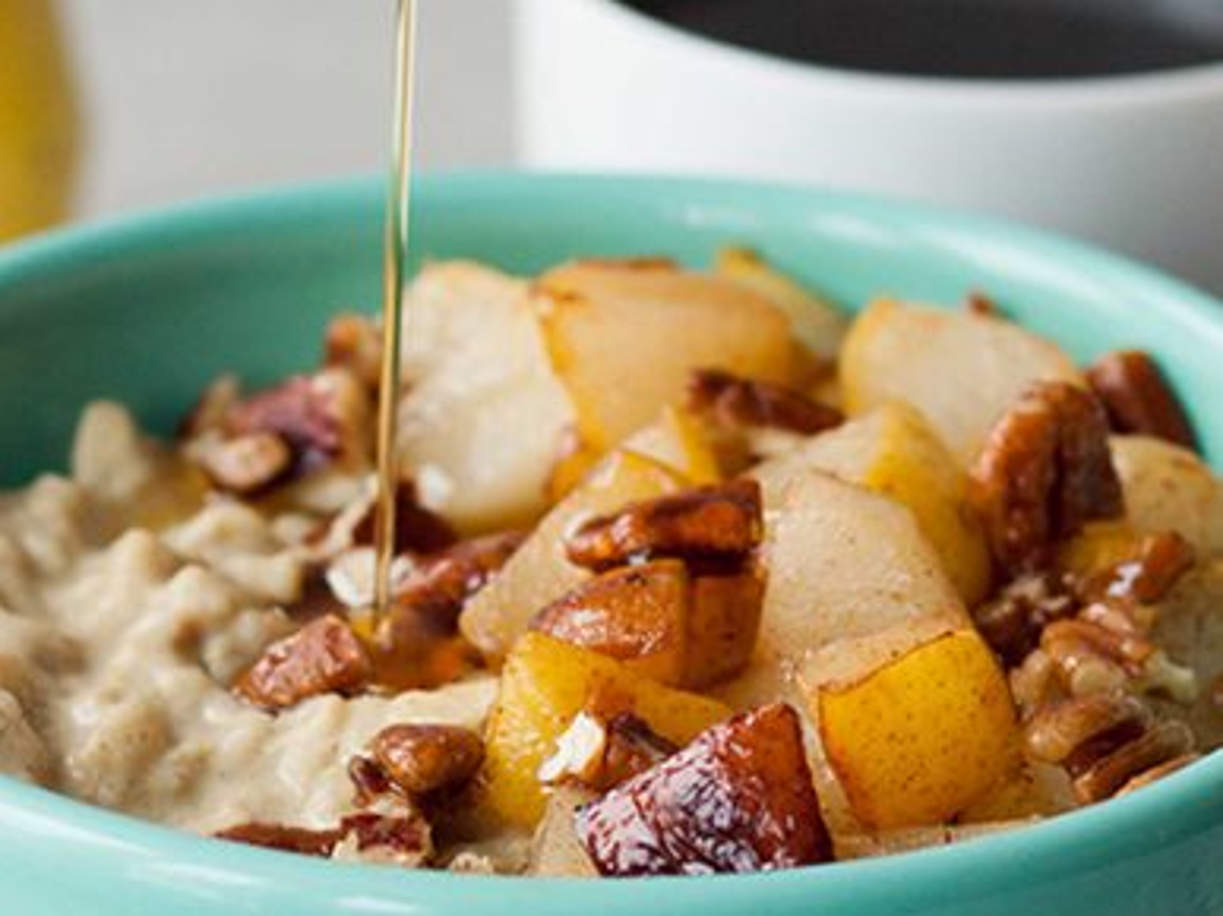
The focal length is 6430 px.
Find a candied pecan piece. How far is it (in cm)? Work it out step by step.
Location: (715, 807)
Opposite edges: (586, 848), (810, 775)
Size in the image = sqrt((810 - 586)^2 + (848 - 775)^2) = 236 px
Real size: about 1.9 cm
Depth = focal length * real size / size in the image = 6430 * 1.9 / 236 = 51.8 cm
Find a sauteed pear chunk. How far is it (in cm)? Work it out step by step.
Location: (478, 396)
Opposite edges: (462, 260), (491, 532)
Size in the image = sqrt((491 - 462)^2 + (532 - 260)^2) = 274 px
Real size: about 2.6 cm
Depth = focal length * real size / size in the image = 6430 * 2.6 / 274 = 61.0 cm
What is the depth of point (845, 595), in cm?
54.8
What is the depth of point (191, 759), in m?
0.542
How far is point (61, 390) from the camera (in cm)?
61.3
